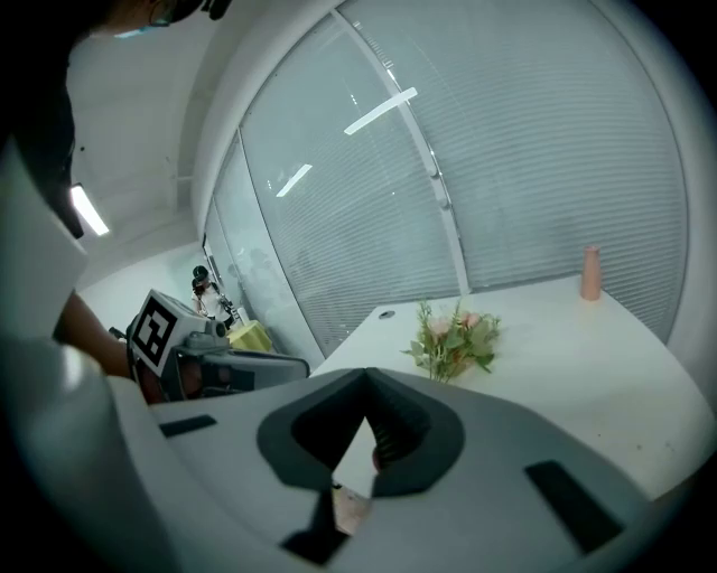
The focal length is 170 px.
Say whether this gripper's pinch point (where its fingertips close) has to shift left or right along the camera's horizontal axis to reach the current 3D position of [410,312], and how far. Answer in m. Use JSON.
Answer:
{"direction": "right", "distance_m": 0.186}

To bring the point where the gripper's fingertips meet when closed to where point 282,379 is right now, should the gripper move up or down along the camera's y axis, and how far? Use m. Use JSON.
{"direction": "down", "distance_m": 0.042}

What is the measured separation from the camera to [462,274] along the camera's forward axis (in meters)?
0.56

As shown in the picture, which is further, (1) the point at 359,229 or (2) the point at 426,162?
(1) the point at 359,229

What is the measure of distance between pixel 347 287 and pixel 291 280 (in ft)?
1.65

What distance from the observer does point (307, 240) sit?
92.2cm

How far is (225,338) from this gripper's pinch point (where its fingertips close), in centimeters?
18.1

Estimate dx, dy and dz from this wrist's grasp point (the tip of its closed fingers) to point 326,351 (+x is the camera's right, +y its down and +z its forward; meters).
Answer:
(-0.268, 0.481, 1.157)

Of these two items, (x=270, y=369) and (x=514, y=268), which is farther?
(x=514, y=268)

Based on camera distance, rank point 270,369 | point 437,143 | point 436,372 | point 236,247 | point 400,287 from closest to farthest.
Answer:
point 270,369 → point 436,372 → point 437,143 → point 400,287 → point 236,247

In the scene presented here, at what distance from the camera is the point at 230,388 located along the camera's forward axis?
11.6 centimetres

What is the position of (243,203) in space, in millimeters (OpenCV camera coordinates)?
(-988, -683, 1171)

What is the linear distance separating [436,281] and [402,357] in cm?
36.6

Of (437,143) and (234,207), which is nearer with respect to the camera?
(437,143)

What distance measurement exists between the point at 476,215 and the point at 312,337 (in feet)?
4.23

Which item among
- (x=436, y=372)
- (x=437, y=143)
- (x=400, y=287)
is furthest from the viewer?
(x=400, y=287)

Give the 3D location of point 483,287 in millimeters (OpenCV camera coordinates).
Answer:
(442, 10, 537)

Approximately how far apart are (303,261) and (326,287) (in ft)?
0.74

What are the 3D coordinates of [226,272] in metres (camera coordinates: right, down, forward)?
(-1.899, -0.167, 2.016)

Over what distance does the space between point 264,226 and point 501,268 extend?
1.38 m

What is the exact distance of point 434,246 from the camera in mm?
594

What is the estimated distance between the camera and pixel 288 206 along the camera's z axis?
91.0 cm

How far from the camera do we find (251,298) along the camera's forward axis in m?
1.74

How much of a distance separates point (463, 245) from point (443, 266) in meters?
0.11

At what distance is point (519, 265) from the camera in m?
0.44

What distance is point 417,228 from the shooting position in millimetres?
604

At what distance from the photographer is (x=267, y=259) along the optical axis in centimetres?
122.5
